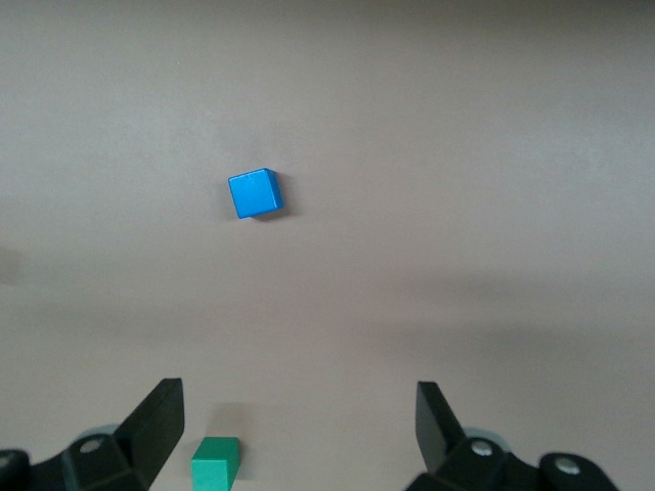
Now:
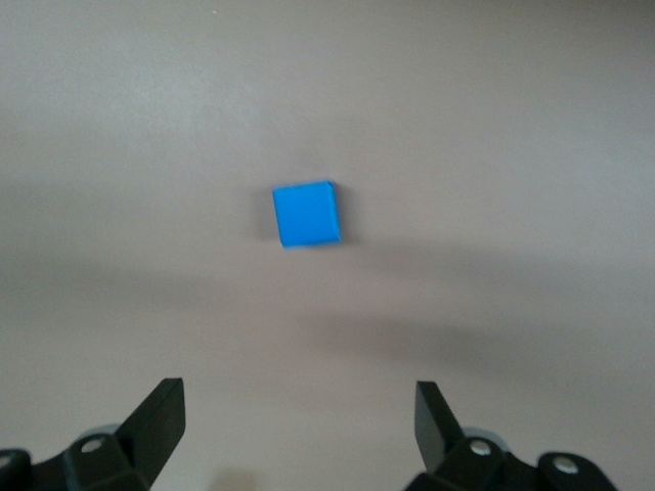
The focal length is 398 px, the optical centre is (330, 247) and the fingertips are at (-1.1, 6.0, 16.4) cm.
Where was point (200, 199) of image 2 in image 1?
[179, 195]
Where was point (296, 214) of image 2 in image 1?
[245, 193]
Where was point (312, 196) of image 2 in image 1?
[255, 179]
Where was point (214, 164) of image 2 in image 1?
[187, 168]
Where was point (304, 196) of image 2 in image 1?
[250, 179]
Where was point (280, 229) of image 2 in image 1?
[236, 206]
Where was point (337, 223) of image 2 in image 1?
[275, 196]
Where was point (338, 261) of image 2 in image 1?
[286, 228]
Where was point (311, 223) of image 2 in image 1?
[256, 197]
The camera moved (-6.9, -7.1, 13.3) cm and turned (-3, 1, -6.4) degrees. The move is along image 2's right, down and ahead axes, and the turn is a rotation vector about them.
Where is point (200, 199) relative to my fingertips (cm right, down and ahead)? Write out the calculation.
In image 1: (179, 195)
Lens distortion: small
With the camera's turn undone = (179, 195) rotated by (3, -1, 6.4) degrees = (178, 156)
Disparity in y = 156 - 199 = -43 px
Pixels from centre = 156 - 247 = -91 px
Depth = (focal length · move down - pixels from centre · move ahead) / disparity = (398 · (-7.1) - (-91) · 13.3) / (-43) = (-2825.8 - (-1210.3)) / (-43) = -1615.5 / (-43) = 37.6 cm
Right of the camera = (x - centre x) · depth / focal length = (200 - 330) · 37.6 / 398 = -12.3 cm
Down from the camera = (y - centre y) · depth / focal length = (199 - 247) · 37.6 / 398 = -4.5 cm
Offset = (right, down, depth) - fingertips = (-12.3, -4.5, 37.6) - (-1.1, 6.0, 16.4) = (-11.2, -10.5, 21.2) cm
Between the fingers? no
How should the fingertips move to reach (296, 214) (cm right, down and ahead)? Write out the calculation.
In image 1: (245, 193)
Lens distortion: small
With the camera's turn undone = (245, 193) rotated by (3, -1, 6.4) degrees = (245, 162)
Disparity in y = 162 - 214 = -52 px
Pixels from centre = 162 - 247 = -85 px
Depth = (focal length · move down - pixels from centre · move ahead) / disparity = (398 · (-7.1) - (-85) · 13.3) / (-52) = (-2825.8 - (-1130.5)) / (-52) = -1695.3 / (-52) = 32.6 cm
Right of the camera = (x - centre x) · depth / focal length = (296 - 330) · 32.6 / 398 = -2.8 cm
Down from the camera = (y - centre y) · depth / focal length = (214 - 247) · 32.6 / 398 = -2.7 cm
Offset = (right, down, depth) - fingertips = (-2.8, -2.7, 32.6) - (-1.1, 6.0, 16.4) = (-1.7, -8.7, 16.2) cm
Between the fingers? no
